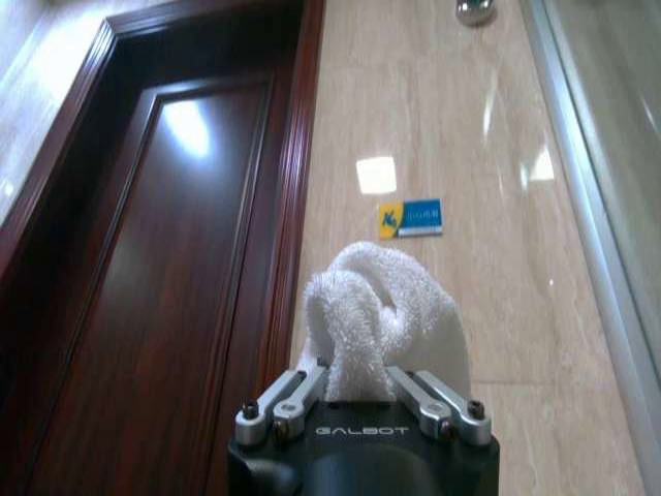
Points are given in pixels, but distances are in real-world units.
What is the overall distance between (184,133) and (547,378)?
1078 millimetres

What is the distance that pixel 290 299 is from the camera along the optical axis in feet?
2.07

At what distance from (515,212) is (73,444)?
101.2cm

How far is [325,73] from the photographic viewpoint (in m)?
0.88

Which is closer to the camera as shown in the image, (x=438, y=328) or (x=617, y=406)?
(x=438, y=328)

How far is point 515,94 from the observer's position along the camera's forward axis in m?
0.73

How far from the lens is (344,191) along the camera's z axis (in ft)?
2.40

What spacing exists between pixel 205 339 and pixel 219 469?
0.727 feet

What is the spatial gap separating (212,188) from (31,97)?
77.4cm

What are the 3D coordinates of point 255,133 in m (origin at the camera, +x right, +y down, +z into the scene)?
(-0.236, -0.274, 0.999)

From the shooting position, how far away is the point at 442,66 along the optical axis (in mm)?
807

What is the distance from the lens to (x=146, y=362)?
781 mm

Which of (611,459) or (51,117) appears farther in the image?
(51,117)

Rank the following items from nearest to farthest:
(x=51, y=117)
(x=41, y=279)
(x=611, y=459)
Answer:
(x=611, y=459) < (x=41, y=279) < (x=51, y=117)

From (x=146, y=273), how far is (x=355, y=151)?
60.7 cm

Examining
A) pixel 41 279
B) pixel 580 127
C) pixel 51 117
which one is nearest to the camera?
pixel 580 127

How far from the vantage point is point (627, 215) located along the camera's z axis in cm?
53.3

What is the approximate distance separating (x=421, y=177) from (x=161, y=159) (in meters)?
0.81

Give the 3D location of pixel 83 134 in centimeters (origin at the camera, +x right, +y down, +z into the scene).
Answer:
(-77.4, -27.8, 101.4)

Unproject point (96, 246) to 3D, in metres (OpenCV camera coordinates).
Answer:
(-0.687, -0.018, 0.953)

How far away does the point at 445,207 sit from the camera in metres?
0.67

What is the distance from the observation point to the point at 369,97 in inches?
32.12

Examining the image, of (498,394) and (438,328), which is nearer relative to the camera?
(438,328)
